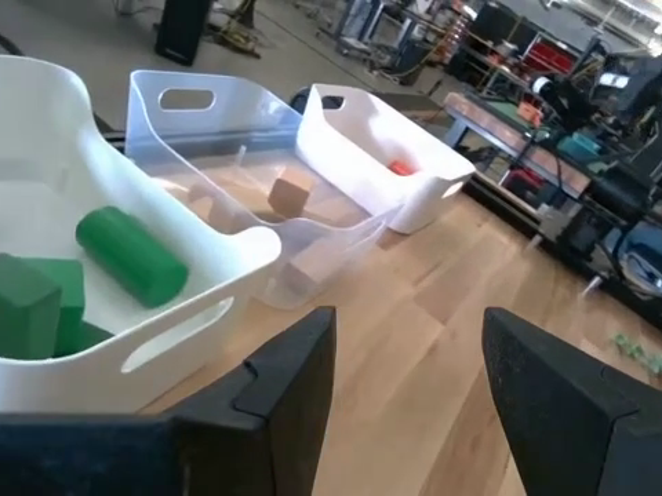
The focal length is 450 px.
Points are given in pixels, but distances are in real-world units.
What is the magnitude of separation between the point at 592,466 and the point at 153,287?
0.790 ft

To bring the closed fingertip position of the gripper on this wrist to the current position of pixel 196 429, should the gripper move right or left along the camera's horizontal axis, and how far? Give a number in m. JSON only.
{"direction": "left", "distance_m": 0.032}

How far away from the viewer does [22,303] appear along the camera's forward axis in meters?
0.15

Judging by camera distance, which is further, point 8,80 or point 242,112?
point 242,112

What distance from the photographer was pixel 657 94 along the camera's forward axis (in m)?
0.43

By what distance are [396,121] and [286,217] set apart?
289 mm

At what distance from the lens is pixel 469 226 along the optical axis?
0.62 metres

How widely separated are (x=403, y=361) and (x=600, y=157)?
1876 mm

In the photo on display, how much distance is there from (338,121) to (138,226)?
0.38 meters

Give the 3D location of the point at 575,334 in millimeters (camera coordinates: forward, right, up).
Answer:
(489, 284, -100)

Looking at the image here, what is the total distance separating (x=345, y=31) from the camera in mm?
5609

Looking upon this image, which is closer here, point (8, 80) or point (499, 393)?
point (499, 393)

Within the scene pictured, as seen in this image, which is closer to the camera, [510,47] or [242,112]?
[242,112]

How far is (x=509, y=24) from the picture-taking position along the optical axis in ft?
14.40

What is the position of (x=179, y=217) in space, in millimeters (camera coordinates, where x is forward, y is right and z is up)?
(270, -87, 18)

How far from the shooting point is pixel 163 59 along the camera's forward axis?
3.29m

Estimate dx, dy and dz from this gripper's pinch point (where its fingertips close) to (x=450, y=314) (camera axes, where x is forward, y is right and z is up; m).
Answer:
(0.302, 0.091, -0.043)

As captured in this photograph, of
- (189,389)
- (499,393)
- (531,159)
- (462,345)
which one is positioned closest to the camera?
(499,393)

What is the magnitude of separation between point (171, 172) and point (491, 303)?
334 millimetres

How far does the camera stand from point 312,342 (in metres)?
0.08

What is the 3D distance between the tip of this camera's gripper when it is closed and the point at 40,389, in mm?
118

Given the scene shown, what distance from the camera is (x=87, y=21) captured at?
3.22m

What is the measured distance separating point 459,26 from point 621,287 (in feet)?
15.69

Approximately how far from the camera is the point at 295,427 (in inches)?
2.69

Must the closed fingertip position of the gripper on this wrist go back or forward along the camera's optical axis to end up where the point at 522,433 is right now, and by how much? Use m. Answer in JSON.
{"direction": "back", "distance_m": 0.025}

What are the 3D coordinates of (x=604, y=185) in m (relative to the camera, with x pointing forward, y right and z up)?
(0.603, 0.393, 0.091)

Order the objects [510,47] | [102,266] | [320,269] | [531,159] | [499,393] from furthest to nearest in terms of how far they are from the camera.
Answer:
[510,47]
[531,159]
[320,269]
[102,266]
[499,393]
